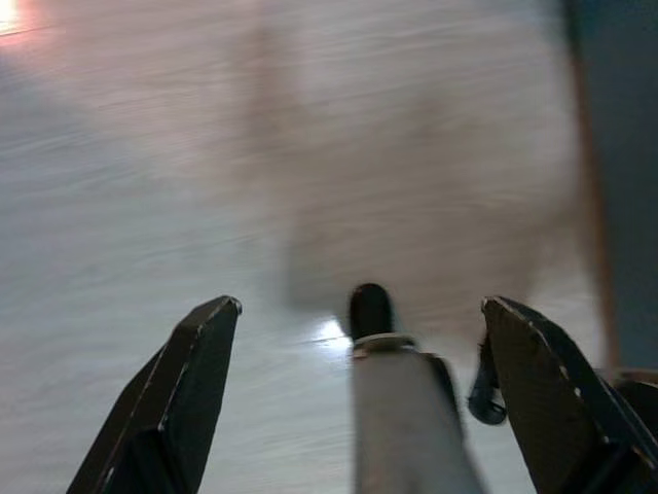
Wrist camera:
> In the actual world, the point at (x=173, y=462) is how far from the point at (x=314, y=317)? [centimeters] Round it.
56 cm.
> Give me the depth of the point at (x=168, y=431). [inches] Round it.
3 in.
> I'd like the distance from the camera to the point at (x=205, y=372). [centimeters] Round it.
8 cm.
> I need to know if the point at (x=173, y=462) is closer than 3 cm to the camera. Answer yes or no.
No.
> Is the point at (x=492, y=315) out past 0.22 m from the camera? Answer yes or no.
No.
